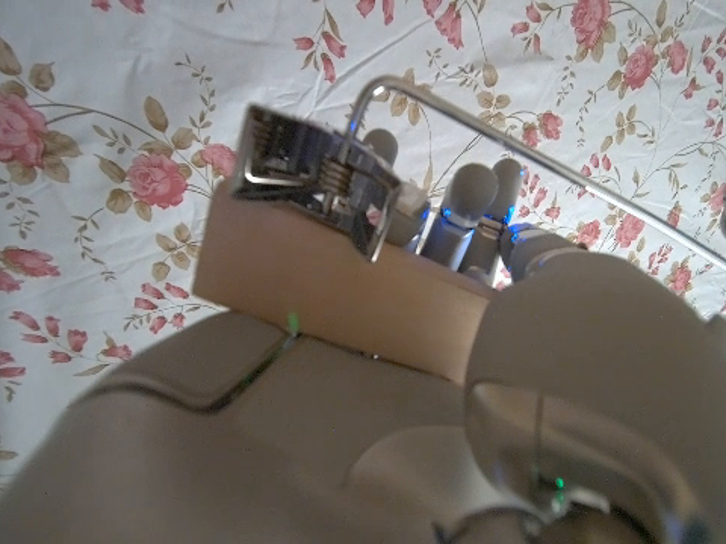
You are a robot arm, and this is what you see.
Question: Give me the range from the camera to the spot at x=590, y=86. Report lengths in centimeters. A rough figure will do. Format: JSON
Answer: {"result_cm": 41}

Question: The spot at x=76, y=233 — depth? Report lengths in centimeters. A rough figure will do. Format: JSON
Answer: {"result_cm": 38}

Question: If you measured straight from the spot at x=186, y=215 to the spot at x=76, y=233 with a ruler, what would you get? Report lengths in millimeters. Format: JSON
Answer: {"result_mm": 97}

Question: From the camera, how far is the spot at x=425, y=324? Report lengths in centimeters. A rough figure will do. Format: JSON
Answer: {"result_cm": 9}

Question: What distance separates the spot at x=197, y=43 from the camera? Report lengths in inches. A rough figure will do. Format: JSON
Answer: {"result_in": 13}

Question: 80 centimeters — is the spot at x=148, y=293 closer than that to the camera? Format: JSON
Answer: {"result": true}

